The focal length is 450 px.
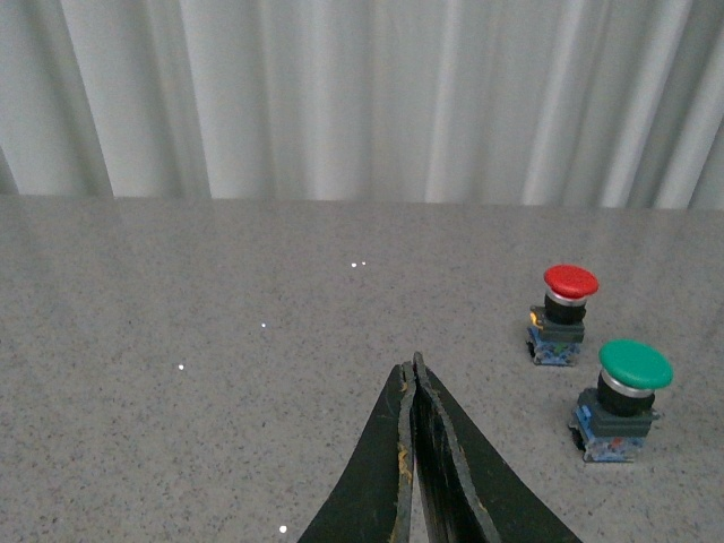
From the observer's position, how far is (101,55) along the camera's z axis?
58.0 centimetres

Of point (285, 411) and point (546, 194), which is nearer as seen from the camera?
point (285, 411)

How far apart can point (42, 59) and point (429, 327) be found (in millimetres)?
626

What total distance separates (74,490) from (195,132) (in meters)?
0.510

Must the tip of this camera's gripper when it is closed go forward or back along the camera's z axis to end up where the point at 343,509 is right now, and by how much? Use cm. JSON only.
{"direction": "back", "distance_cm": 4.1}

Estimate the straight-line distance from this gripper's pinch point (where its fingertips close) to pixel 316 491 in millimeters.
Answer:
193

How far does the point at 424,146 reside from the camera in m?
0.630

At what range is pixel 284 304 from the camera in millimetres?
432

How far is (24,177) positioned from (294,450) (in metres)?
0.642

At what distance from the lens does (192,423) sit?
0.999ft

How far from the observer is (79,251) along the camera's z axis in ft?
1.728

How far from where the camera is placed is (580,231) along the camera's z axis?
23.23 inches

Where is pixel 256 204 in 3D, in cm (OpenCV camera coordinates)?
(-15.5, -10.9, 66.4)

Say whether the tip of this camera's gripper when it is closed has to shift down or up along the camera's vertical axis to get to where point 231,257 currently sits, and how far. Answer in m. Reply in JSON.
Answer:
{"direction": "up", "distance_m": 0.045}

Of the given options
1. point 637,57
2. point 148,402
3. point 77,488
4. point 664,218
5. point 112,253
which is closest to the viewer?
point 77,488

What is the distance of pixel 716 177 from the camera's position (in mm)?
633

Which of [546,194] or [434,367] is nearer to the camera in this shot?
[434,367]

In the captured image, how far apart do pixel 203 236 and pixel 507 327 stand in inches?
14.86

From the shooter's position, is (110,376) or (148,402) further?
(110,376)

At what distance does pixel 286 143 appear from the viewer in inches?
25.43

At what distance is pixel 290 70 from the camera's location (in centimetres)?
59.6

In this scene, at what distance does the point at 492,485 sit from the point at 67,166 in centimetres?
78.6

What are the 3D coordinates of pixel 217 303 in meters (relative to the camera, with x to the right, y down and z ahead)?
(-0.138, 0.025, 0.433)

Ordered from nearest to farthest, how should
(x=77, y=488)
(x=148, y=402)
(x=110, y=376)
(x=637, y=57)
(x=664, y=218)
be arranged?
(x=77, y=488) < (x=148, y=402) < (x=110, y=376) < (x=637, y=57) < (x=664, y=218)

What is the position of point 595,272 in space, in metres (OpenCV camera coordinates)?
(0.256, -0.007, 0.492)

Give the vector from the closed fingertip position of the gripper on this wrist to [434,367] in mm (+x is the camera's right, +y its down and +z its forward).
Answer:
(49, 49, 254)

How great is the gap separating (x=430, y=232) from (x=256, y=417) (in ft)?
1.147
